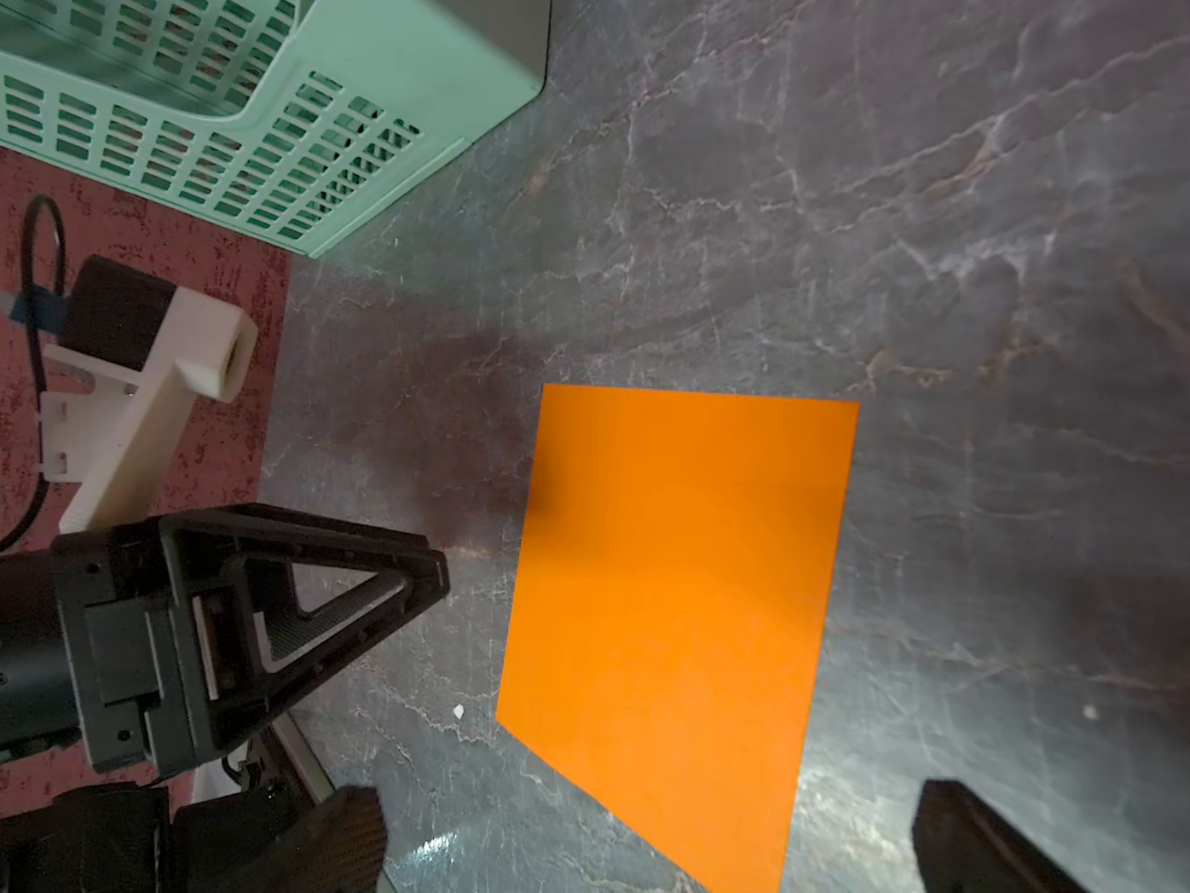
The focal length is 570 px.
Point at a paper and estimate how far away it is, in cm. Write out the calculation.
Position in the image: (687, 493)
Edges: (632, 828), (702, 395)
Size in pixels = √((702 − 632)² + (828 − 395)²) = 439 px
True size ≈ 14.4 cm
Distance from the camera = focal length × true size / size in pixels = 570 × 14.4 / 439 = 18.7 cm
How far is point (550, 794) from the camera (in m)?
0.235
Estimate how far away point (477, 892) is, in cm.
26.4
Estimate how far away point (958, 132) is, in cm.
14.7
